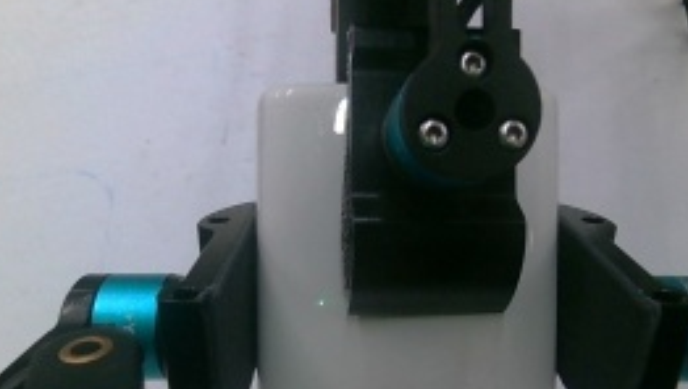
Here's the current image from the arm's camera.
Please report the distance between the lens and the surface at (502,59). Report lengths in mm. Answer: 78
Tell me how far into the scene the surface at (416,329) sits, measured from the camera. Report lengths in mm. Answer: 88
Need depth of the surface at (539,290) from the camera. Report lengths in mm. Answer: 89
